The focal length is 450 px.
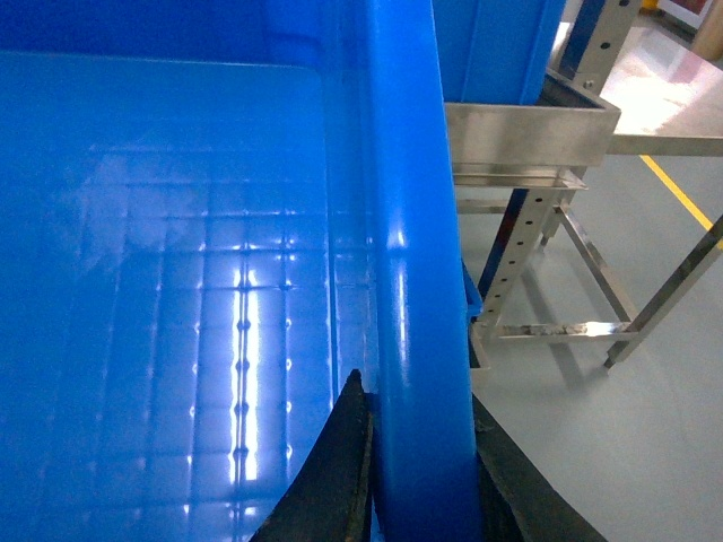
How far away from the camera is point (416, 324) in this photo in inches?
3.08

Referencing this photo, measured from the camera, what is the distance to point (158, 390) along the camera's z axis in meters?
0.22

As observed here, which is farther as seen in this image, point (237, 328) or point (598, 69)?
point (598, 69)

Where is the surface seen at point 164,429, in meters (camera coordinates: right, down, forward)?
(-0.098, 0.071, 0.214)

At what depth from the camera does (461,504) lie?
7.2cm

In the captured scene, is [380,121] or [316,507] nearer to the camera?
[316,507]

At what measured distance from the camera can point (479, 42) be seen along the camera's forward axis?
458mm

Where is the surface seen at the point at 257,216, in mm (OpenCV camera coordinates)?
(-64, -36, 255)

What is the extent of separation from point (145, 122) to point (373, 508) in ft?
0.87

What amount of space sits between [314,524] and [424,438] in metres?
0.02

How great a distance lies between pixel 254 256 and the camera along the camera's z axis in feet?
0.81

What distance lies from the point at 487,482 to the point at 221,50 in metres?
0.28

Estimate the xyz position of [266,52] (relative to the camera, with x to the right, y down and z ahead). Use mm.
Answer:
(-64, -139, 273)

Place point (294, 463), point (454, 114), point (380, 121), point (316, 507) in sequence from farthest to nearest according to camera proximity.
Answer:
point (454, 114) > point (294, 463) > point (380, 121) > point (316, 507)

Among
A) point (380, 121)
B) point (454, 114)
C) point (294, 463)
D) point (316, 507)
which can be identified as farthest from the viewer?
point (454, 114)

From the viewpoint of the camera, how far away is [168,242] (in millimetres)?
243

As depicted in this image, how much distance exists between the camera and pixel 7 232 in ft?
0.76

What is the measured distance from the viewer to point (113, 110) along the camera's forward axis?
26.1 cm

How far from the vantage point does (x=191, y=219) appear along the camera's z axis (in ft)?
0.82

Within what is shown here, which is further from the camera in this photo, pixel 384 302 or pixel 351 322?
pixel 351 322

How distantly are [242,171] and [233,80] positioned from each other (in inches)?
2.43

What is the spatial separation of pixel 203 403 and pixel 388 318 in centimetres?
17.2
